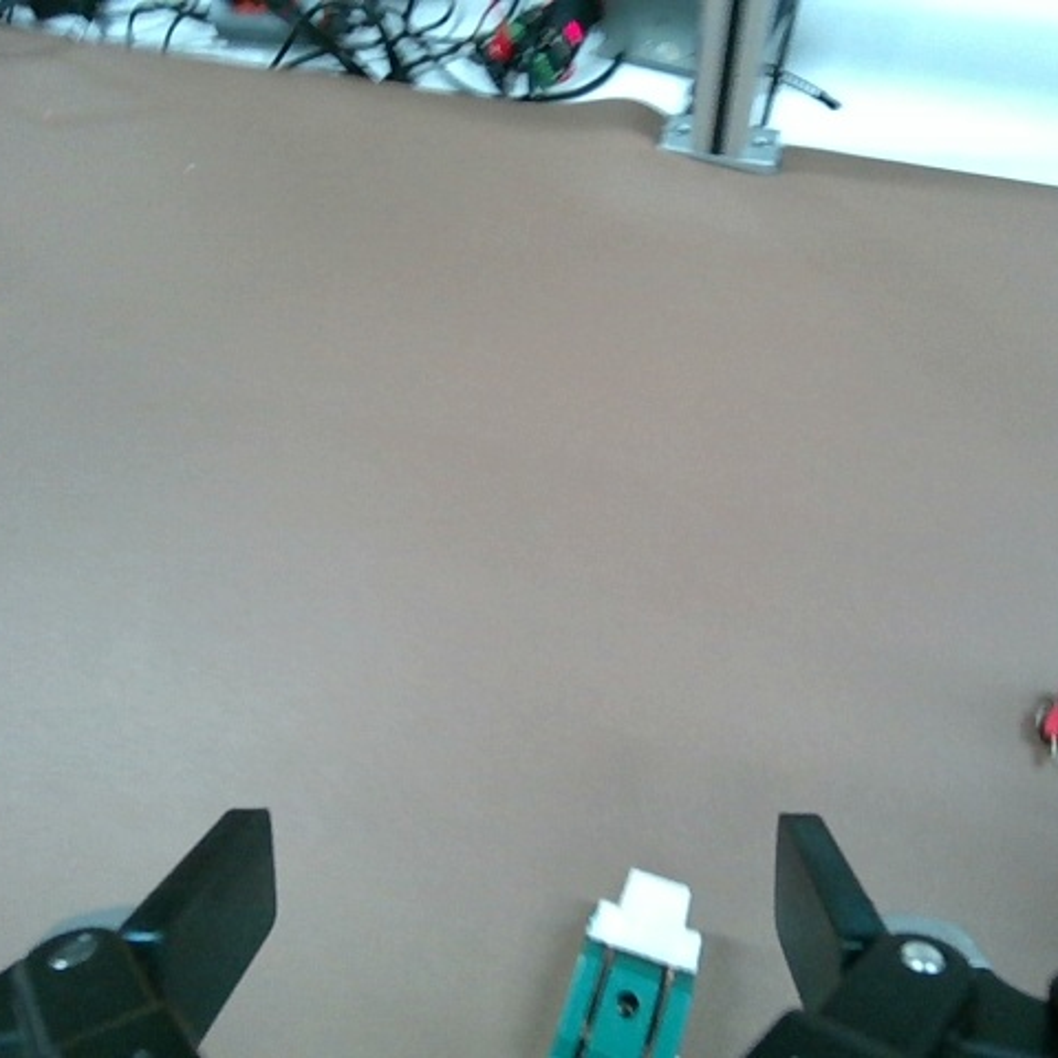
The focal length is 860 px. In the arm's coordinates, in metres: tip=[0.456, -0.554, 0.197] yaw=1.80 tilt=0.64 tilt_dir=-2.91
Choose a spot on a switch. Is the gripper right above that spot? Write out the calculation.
Switch: pixel (629, 990)
Spot straight below the gripper: (558, 965)
Offset right in the picture ≈ 0.027 m
Offset up in the picture ≈ -0.012 m
Picture right, in the arm's axes = (cos(yaw), sin(yaw)) = (cos(1.80), sin(1.80)) = (-0.227, 0.974)
Picture up, in the arm's axes = (-sin(yaw), cos(yaw)) = (-0.974, -0.227)
Move = offset right × picture right + offset up × picture up = 0.027 × (-0.227, 0.974) + (-0.012) × (-0.974, -0.227) = (0.006, 0.029) m
Target = tip + move = (0.456, -0.554) + (0.006, 0.029) = (0.462, -0.525) m
Length of the move = √(0.006² + 0.029²) = 0.030 m
Lined up (within 0.02 m)? 0.030 ≥ 0.02, so no
